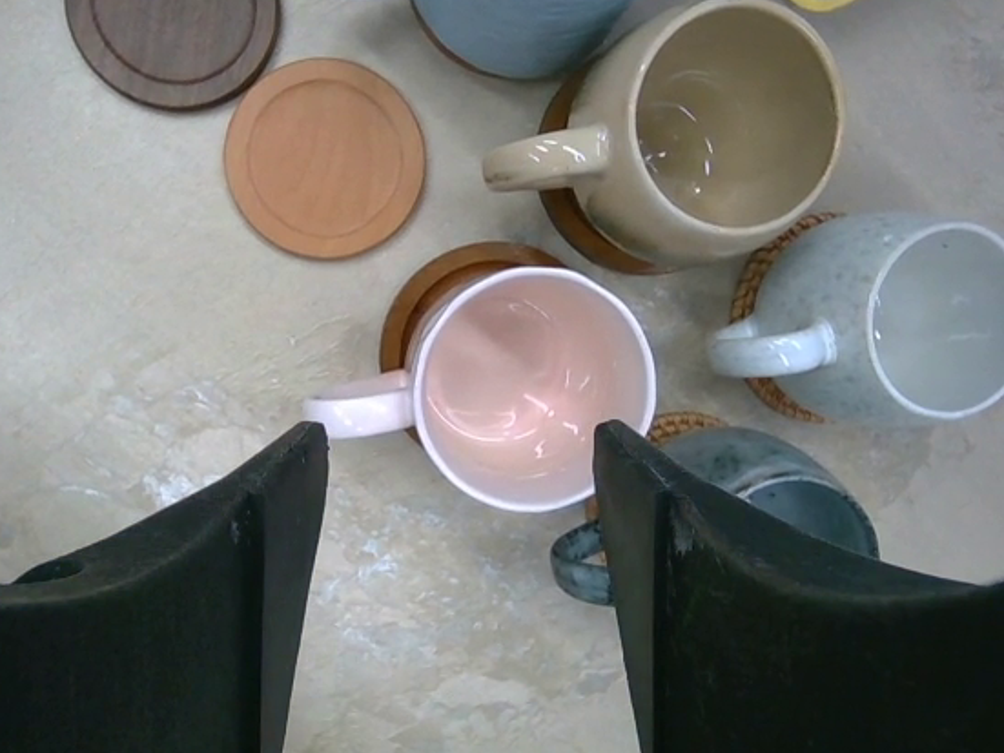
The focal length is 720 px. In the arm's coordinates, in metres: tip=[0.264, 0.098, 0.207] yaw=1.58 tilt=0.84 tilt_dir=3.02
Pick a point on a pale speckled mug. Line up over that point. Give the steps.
Pale speckled mug: at (893, 319)
Spot straight below the gripper: (422, 387)
Gap right in the image ≈ 0.239 m
Gap up in the image ≈ 0.021 m
Image right, in the arm's axes = (cos(yaw), sin(yaw)) = (cos(1.58), sin(1.58)) = (-0.009, 1.000)
Image up, in the arm's axes = (-sin(yaw), cos(yaw)) = (-1.000, -0.009)
Move = gap right × image right + gap up × image up = 0.239 × (-0.009, 1.000) + 0.021 × (-1.000, -0.009) = (-0.023, 0.239) m
Target = tip + move = (0.264, 0.098) + (-0.023, 0.239) = (0.241, 0.337) m
Distance to move = √((-0.023)² + 0.239²) = 0.240 m
Already lined up (within 0.02 m)? 0.240 ≥ 0.02, so no
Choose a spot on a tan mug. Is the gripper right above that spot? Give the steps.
Tan mug: at (695, 148)
Spot straight below the gripper: (422, 387)
Gap right in the image ≈ 0.135 m
Gap up in the image ≈ 0.102 m
Image right, in the arm's axes = (cos(yaw), sin(yaw)) = (cos(1.58), sin(1.58)) = (-0.009, 1.000)
Image up, in the arm's axes = (-sin(yaw), cos(yaw)) = (-1.000, -0.009)
Move = gap right × image right + gap up × image up = 0.135 × (-0.009, 1.000) + 0.102 × (-1.000, -0.009) = (-0.103, 0.134) m
Target = tip + move = (0.264, 0.098) + (-0.103, 0.134) = (0.161, 0.232) m
Distance to move = √((-0.103)² + 0.134²) = 0.169 m
Lined up (within 0.02 m)? 0.169 ≥ 0.02, so no
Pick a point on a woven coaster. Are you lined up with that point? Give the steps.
Woven coaster: at (747, 288)
Spot straight below the gripper: (422, 387)
Gap right in the image ≈ 0.171 m
Gap up in the image ≈ 0.036 m
Image right, in the arm's axes = (cos(yaw), sin(yaw)) = (cos(1.58), sin(1.58)) = (-0.009, 1.000)
Image up, in the arm's axes = (-sin(yaw), cos(yaw)) = (-1.000, -0.009)
Move = gap right × image right + gap up × image up = 0.171 × (-0.009, 1.000) + 0.036 × (-1.000, -0.009) = (-0.038, 0.171) m
Target = tip + move = (0.264, 0.098) + (-0.038, 0.171) = (0.226, 0.269) m
Distance to move = √((-0.038)² + 0.171²) = 0.175 m
Lined up (within 0.02 m)? 0.175 ≥ 0.02, so no
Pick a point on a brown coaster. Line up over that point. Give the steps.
Brown coaster: at (172, 0)
Spot straight below the gripper: (422, 387)
Gap right in the image ≈ -0.101 m
Gap up in the image ≈ 0.163 m
Image right, in the arm's axes = (cos(yaw), sin(yaw)) = (cos(1.58), sin(1.58)) = (-0.009, 1.000)
Image up, in the arm's axes = (-sin(yaw), cos(yaw)) = (-1.000, -0.009)
Move = gap right × image right + gap up × image up = -0.101 × (-0.009, 1.000) + 0.163 × (-1.000, -0.009) = (-0.162, -0.102) m
Target = tip + move = (0.264, 0.098) + (-0.162, -0.102) = (0.102, -0.004) m
Distance to move = √((-0.162)² + (-0.102)²) = 0.191 m
Already lined up (within 0.02 m)? 0.191 ≥ 0.02, so no
